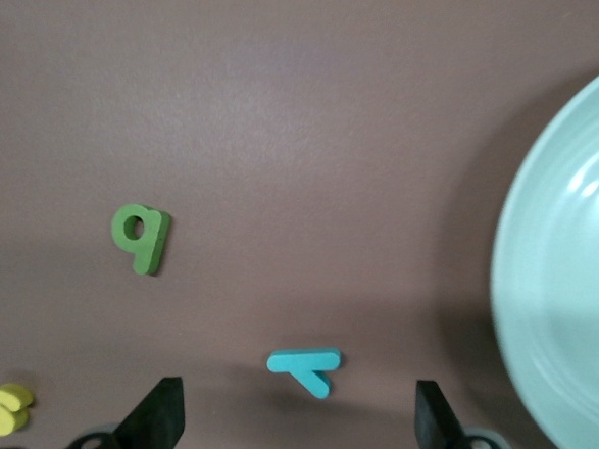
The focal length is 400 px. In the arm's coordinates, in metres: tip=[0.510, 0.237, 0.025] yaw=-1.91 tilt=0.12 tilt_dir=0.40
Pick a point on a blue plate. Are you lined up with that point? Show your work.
Blue plate: pixel (572, 260)
Where the gripper would land: (310, 369)
Gap right in the picture ≈ 0.120 m
Gap up in the picture ≈ 0.052 m
Picture right, in the arm's axes = (cos(yaw), sin(yaw)) = (cos(-1.91), sin(-1.91)) = (-0.333, -0.943)
Picture up, in the arm's axes = (-sin(yaw), cos(yaw)) = (0.943, -0.333)
Move = gap right × picture right + gap up × picture up = 0.120 × (-0.333, -0.943) + 0.052 × (0.943, -0.333) = (0.009, -0.130) m
New position = tip + move = (0.510, 0.237) + (0.009, -0.130) = (0.519, 0.107) m
Distance to move = √(0.009² + (-0.130)²) = 0.130 m
Lined up (within 0.02 m)? 0.130 ≥ 0.02, so no
